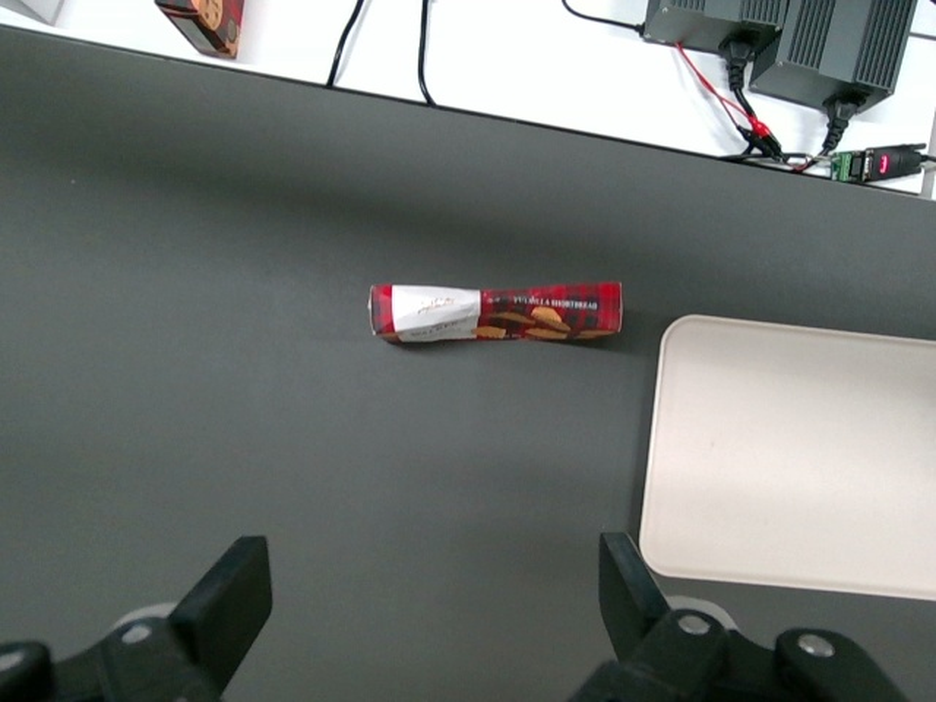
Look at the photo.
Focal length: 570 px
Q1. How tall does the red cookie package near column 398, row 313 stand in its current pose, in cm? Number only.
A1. 11.2

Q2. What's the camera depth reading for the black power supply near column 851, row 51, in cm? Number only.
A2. 52.5

